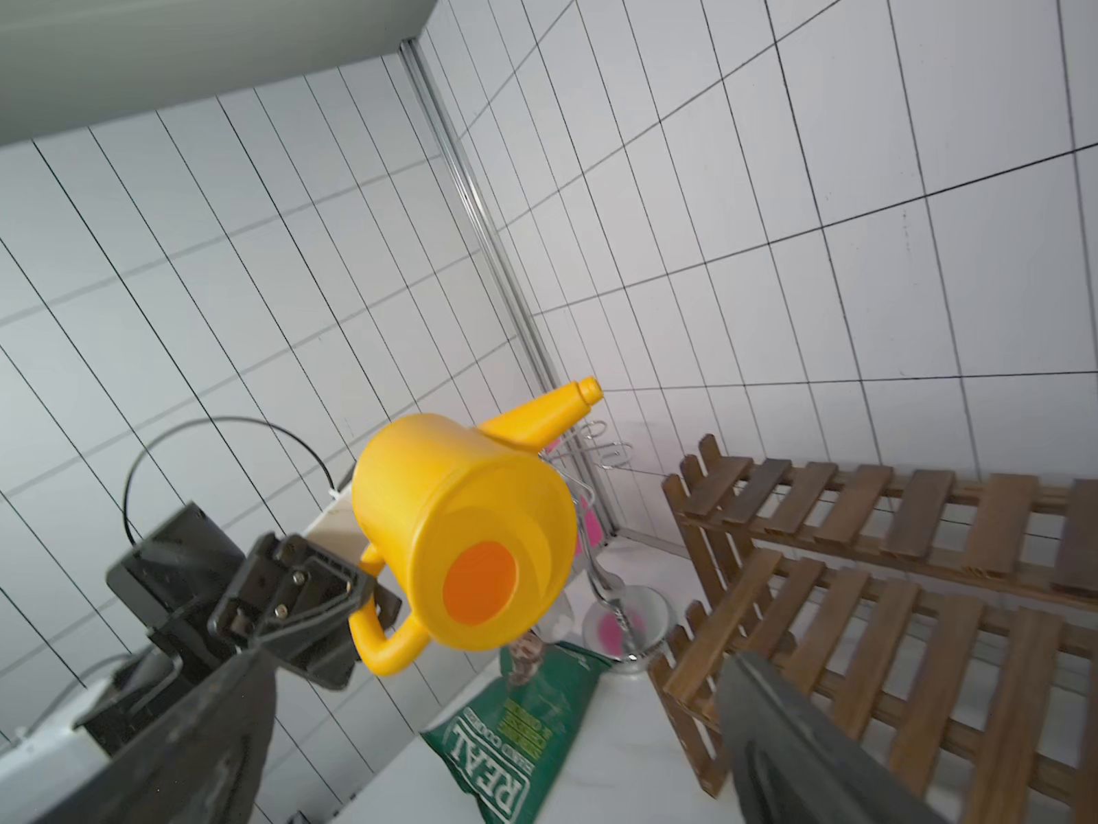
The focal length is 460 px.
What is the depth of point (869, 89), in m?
0.375
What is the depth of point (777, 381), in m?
0.566
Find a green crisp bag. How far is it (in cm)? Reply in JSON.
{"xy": [504, 742], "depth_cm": 61.5}
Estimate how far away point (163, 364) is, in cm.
63.0
